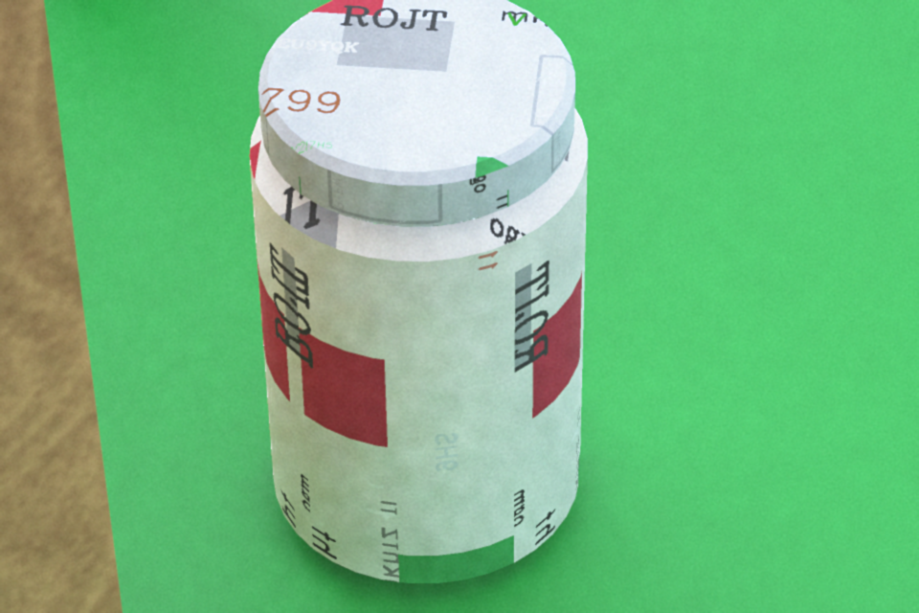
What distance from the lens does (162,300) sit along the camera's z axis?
0.775 m

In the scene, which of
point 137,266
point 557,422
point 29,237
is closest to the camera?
point 29,237

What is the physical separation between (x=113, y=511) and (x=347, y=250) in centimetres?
12.3

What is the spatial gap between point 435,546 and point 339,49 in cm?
11.7

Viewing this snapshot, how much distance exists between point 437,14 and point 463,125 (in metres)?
0.037

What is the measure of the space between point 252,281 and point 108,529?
26.2 cm

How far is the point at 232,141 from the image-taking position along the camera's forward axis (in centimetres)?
81.9

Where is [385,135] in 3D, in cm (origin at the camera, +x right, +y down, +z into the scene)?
(-1.5, -3.5, 62.8)

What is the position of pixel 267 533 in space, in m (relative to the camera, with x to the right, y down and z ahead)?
(-0.045, 0.053, 0.717)

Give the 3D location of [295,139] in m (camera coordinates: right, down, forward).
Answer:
(-0.033, -0.034, 0.628)

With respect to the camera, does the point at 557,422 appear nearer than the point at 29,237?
No

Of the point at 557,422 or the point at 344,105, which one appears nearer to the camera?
the point at 344,105

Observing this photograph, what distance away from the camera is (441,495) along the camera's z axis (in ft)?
2.225

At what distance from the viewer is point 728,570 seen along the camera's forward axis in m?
0.708

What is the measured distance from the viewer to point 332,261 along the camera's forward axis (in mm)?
636

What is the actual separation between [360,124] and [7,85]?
0.610 feet

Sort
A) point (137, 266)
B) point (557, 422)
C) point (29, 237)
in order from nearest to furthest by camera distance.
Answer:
point (29, 237)
point (557, 422)
point (137, 266)

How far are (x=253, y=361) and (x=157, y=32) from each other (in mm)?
134

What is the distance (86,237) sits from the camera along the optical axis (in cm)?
79.2

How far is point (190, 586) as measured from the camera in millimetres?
706

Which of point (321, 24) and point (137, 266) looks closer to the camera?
point (321, 24)

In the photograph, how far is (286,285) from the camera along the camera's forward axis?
25.71 inches

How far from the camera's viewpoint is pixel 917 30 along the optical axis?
33.49 inches
